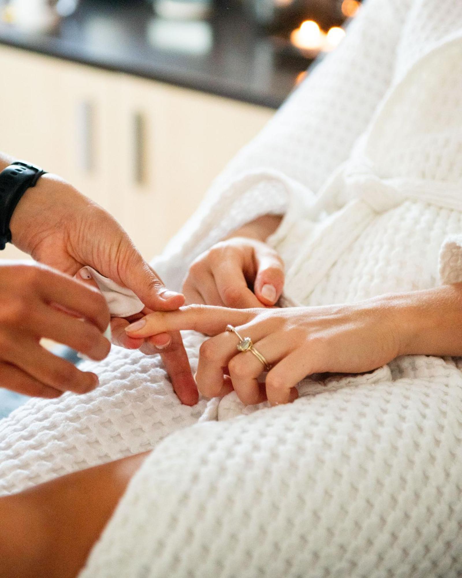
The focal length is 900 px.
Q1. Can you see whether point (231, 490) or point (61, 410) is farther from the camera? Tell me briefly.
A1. Probably point (61, 410).

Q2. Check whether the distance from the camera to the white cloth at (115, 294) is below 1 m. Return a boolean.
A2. True

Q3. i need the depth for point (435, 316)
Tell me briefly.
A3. About 0.509 m from the camera.

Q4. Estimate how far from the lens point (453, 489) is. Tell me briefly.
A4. About 0.457 m from the camera.

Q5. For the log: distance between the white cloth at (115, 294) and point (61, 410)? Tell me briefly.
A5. approx 0.072 m

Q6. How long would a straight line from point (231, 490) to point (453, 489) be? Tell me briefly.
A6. Roughly 0.117 m in a straight line.

